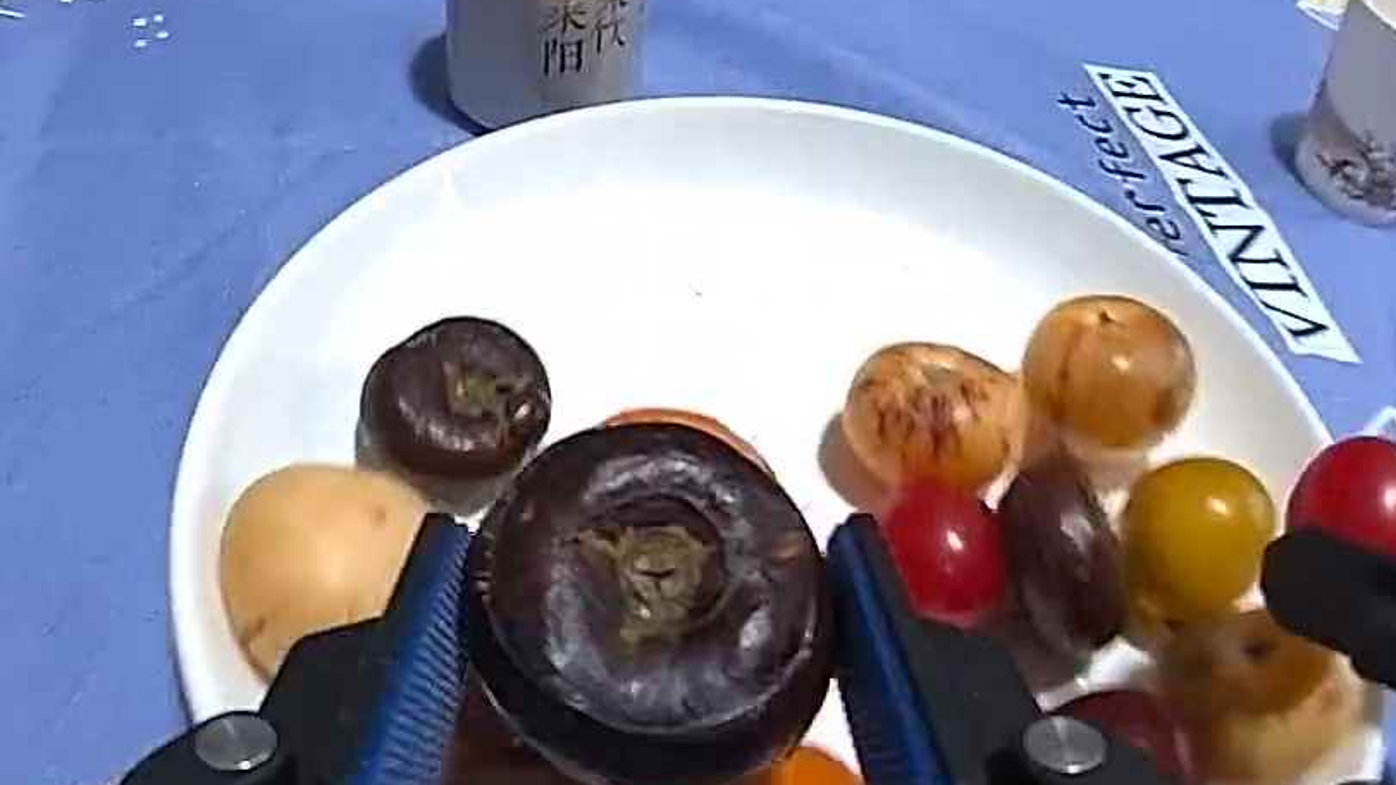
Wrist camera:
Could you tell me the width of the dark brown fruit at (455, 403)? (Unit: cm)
3.9 cm.
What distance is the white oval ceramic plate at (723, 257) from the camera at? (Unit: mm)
286 mm.
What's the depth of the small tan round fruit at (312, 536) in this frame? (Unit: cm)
17.0 cm.
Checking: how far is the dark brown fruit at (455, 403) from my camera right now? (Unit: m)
0.213 m.
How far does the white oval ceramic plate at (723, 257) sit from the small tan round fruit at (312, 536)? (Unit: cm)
14.8 cm.
